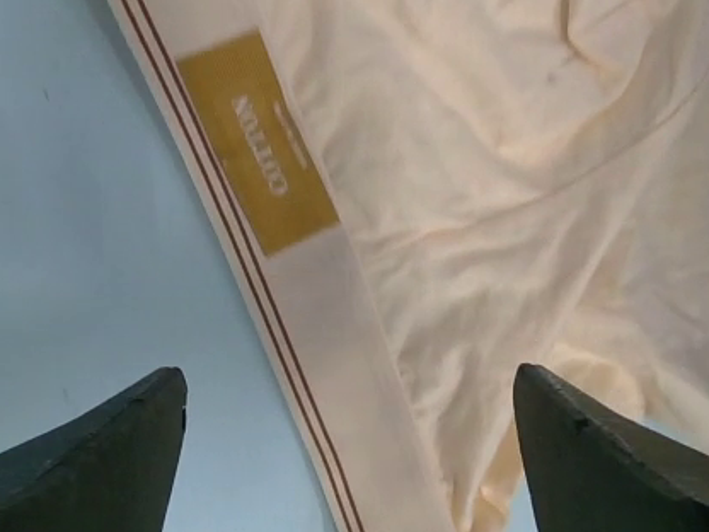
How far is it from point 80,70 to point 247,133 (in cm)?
4.4

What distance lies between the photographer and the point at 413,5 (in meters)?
0.197

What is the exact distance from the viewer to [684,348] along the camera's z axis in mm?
252

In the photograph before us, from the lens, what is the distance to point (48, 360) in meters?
0.174

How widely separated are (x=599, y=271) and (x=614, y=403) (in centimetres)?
5.1

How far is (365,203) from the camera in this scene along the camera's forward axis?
0.654ft

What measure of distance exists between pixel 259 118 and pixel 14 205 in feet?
0.219

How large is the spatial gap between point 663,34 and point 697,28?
0.052ft

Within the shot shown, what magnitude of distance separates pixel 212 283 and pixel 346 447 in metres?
0.066

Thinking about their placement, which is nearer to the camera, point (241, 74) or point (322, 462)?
point (241, 74)

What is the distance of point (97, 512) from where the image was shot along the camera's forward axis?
96 millimetres

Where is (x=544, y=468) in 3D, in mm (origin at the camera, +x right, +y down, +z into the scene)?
(35, 38, 123)

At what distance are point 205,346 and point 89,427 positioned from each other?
0.277 feet

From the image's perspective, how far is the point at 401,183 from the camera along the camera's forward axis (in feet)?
0.664

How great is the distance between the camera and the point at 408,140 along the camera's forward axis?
0.202 metres

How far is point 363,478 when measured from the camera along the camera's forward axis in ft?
0.678

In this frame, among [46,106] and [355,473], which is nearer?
[46,106]

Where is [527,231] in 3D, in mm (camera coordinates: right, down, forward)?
(56, -12, 220)

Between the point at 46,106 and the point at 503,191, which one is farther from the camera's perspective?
the point at 503,191

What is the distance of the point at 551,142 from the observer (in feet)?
0.719

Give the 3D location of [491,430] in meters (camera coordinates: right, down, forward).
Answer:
(0.046, 0.055, 0.221)
